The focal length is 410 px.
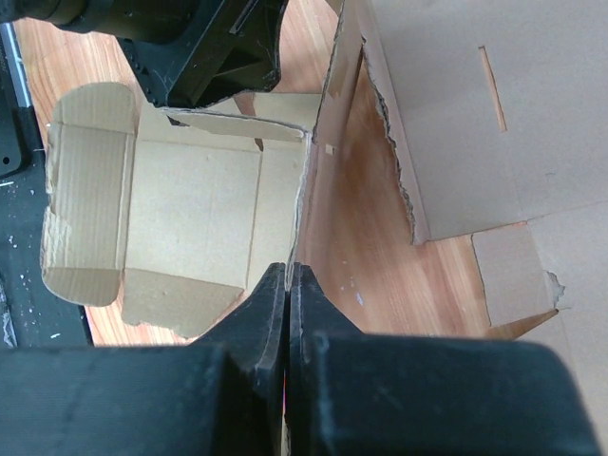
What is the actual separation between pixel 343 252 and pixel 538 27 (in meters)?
0.196

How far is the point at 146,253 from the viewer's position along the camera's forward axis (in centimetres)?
29.6

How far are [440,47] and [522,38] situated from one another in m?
0.052

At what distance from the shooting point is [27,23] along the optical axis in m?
0.331

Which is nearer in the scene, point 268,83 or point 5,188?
point 268,83

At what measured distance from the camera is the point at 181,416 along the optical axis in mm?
30

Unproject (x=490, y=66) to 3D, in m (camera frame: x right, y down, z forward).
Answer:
(0.124, -0.107, 0.274)

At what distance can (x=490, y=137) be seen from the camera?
0.274 m

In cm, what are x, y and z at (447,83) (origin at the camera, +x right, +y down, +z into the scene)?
(9.7, -9.8, 27.8)

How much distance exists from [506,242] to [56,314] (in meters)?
0.336

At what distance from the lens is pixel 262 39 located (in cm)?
20.0

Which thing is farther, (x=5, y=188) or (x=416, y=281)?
(x=5, y=188)

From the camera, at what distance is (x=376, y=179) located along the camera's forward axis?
28.7 centimetres

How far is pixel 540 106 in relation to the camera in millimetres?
269

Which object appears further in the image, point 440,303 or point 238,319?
point 440,303

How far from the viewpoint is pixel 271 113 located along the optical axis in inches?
11.00

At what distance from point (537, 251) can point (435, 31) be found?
0.161m

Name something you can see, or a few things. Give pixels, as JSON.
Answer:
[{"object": "upright side wall", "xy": [307, 180]}]
